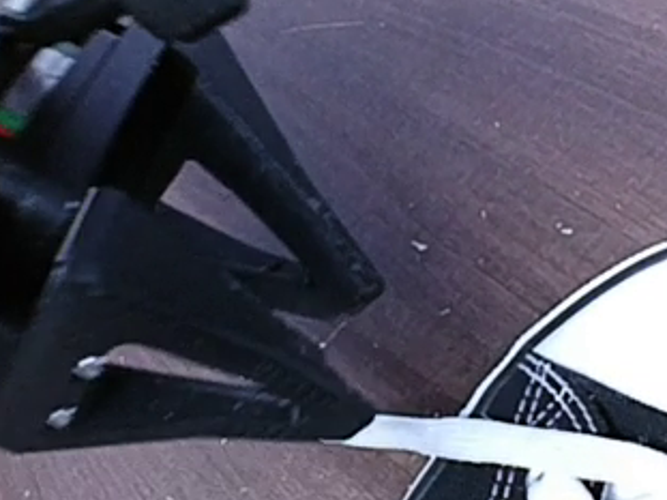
If I drew a straight line from the point at 202,256 to the point at 69,35, how long would it be in cm? Format: JSON
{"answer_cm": 4.8}

What is the depth value of the point at 69,35 in cm? Format: JSON
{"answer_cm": 12.5}

Judging from the image, how far is the point at 597,333 from the point at 365,490 in cm? Format: JSON
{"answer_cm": 8.1}

Which is nearer to us in this shot, the point at 547,22 or the point at 80,134? Format: JSON
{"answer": "point at 80,134"}

Between the point at 294,91 and the point at 597,333, which is at greater depth? Format: JSON
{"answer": "point at 294,91"}

please estimate depth for the point at 365,490
Use cm. Format: JSON
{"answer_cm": 19.6}

How far away does the point at 202,256 sit from the point where this was shot in cm? Format: JSON
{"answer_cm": 12.5}

